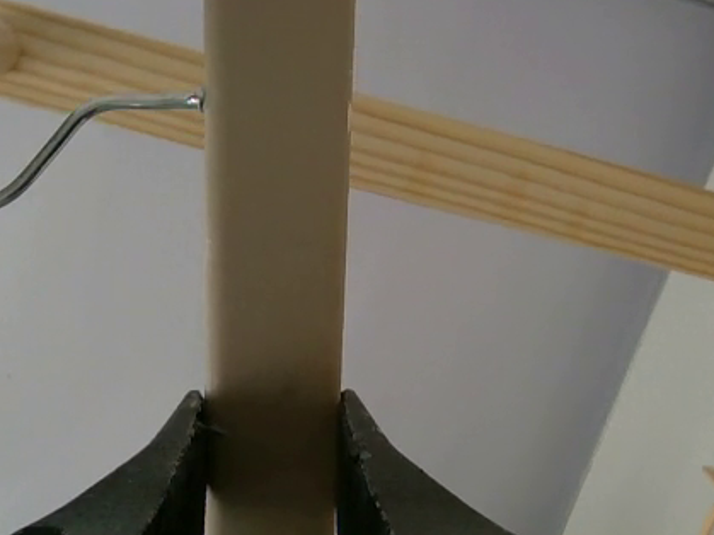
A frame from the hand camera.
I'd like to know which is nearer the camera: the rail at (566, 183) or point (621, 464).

rail at (566, 183)

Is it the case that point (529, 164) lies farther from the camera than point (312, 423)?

yes

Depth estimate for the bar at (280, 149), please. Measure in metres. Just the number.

0.124

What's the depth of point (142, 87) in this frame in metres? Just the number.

0.326

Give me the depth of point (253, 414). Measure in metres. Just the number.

0.132

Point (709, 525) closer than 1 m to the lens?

yes

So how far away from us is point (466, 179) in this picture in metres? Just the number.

0.361

